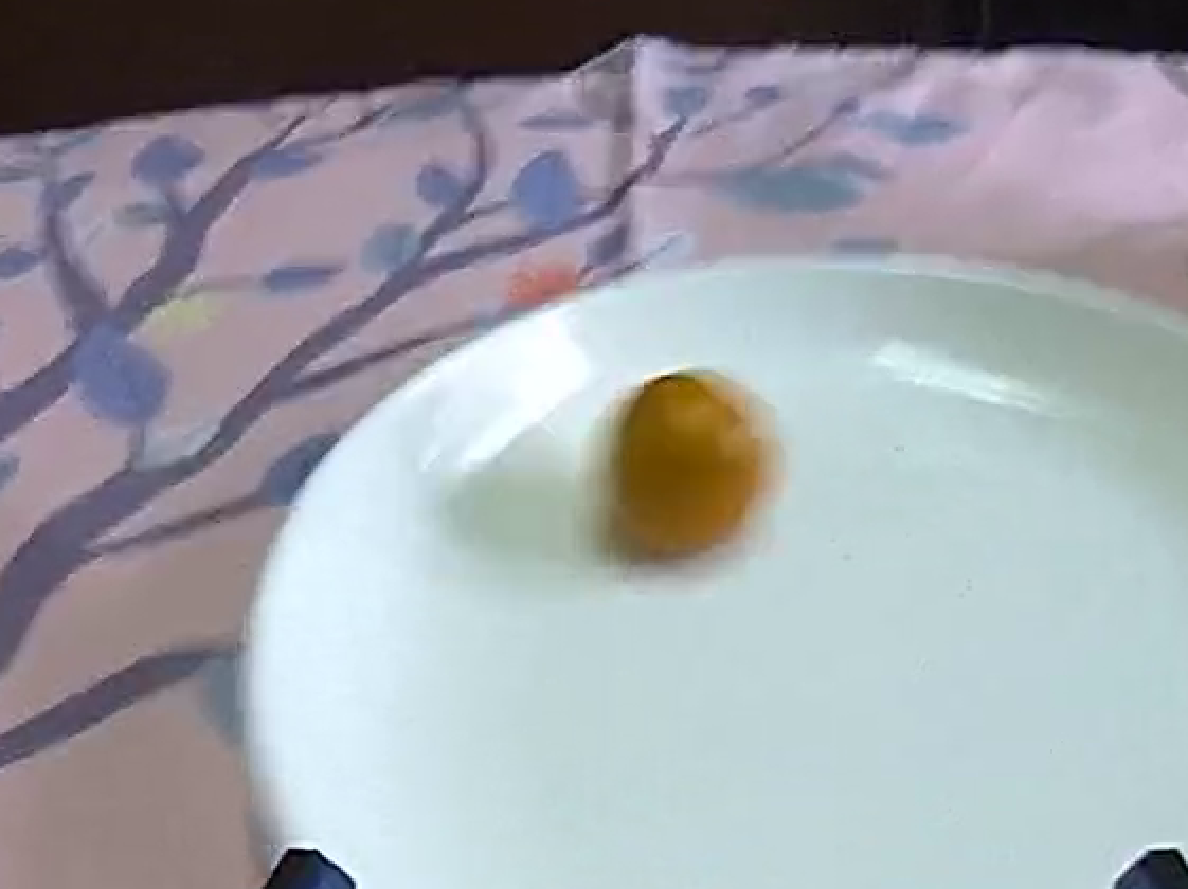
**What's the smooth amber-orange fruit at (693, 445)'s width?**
33 millimetres

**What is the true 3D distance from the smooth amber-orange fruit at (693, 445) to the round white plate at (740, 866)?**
89 millimetres

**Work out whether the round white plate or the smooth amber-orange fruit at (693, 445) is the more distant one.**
The smooth amber-orange fruit

